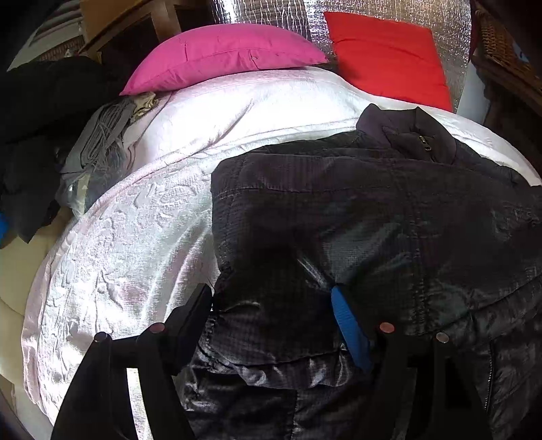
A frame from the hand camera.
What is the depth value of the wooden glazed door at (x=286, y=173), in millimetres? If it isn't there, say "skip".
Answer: skip
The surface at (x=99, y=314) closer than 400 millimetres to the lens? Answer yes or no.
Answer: Yes
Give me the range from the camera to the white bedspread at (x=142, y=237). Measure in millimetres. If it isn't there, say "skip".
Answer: 210
